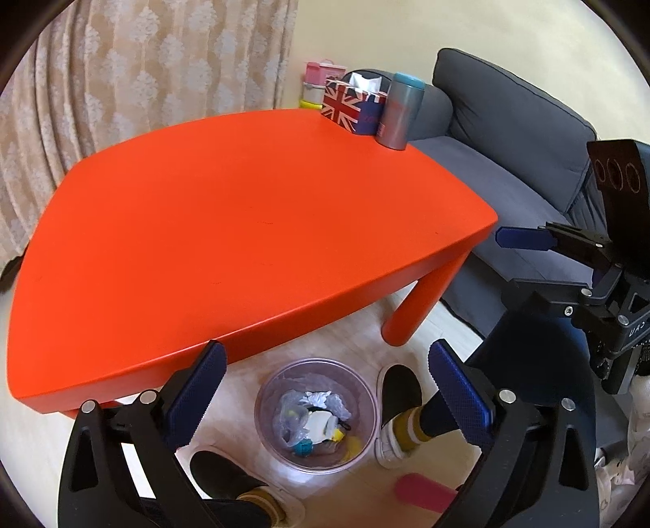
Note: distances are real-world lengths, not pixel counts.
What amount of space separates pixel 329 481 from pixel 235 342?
512mm

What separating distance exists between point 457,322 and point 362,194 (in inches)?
27.10

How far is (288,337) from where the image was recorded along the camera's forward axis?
0.666 feet

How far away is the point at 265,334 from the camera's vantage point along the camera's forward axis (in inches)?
7.12

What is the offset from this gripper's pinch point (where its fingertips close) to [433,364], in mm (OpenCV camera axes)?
(49, 6, -27)

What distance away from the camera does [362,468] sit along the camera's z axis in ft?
1.524

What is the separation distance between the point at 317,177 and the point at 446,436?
0.704m

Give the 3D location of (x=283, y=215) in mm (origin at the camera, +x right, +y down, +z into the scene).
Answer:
(-46, -61, 249)

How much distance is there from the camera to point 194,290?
17.6cm

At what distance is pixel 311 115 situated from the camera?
514 millimetres

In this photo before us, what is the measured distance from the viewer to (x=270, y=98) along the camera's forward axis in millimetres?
1143

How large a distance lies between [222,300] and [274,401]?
0.370m

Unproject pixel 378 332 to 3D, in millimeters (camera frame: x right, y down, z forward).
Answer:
(150, 169, 719)

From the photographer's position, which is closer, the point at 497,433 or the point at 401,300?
the point at 497,433

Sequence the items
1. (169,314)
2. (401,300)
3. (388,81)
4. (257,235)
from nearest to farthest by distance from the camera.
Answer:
(169,314), (257,235), (388,81), (401,300)

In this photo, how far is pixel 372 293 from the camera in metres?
0.230

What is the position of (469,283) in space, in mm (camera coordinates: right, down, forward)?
(441, 25, 690)

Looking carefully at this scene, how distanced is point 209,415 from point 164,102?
124.0 centimetres

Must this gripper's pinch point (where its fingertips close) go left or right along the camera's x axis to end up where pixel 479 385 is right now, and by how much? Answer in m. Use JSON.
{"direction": "right", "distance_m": 0.054}

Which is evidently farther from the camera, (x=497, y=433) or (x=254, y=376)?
(x=254, y=376)

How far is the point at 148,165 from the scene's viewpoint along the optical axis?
288 millimetres

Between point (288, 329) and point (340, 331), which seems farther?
point (340, 331)

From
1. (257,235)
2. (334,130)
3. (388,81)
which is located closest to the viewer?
(257,235)

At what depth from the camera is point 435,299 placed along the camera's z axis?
0.534m

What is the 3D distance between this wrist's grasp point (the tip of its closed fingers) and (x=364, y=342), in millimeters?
592

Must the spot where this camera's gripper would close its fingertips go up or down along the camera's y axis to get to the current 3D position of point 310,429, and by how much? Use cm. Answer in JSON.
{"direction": "down", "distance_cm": 28.7}

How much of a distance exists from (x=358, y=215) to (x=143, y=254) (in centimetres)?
22.8
